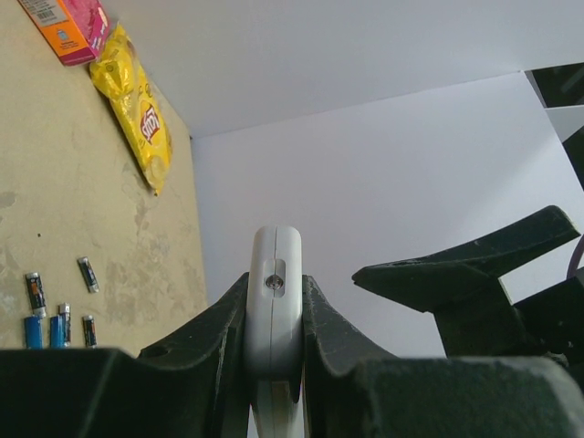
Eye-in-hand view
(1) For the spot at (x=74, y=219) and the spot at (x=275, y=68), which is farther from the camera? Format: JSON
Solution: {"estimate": "spot at (x=275, y=68)"}
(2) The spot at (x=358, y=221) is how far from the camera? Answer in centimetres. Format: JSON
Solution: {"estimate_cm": 87.8}
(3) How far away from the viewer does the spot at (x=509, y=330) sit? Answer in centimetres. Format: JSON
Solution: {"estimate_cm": 20.1}
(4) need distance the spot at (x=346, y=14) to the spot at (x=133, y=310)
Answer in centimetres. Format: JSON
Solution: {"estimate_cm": 63.2}
